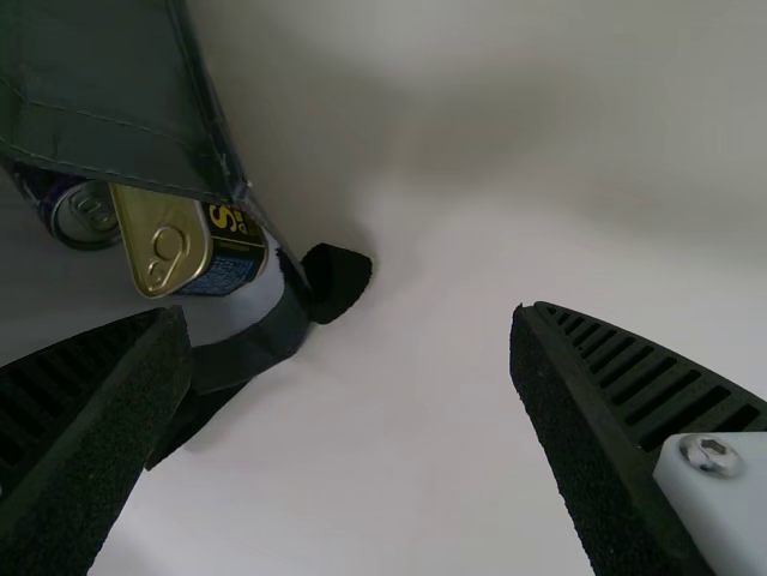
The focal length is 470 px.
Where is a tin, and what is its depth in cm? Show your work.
Pixel: (187, 246)
Opposite edges: (123, 239), (264, 265)
Apparent span = √((264 - 123)² + (265 - 239)²) = 143 px
True span ≈ 7.4 cm
Distance = focal length · true span / apparent span = 470 · 7.4 / 143 = 24.3 cm
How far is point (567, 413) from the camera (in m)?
0.08
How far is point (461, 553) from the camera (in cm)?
21.5
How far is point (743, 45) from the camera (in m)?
0.18
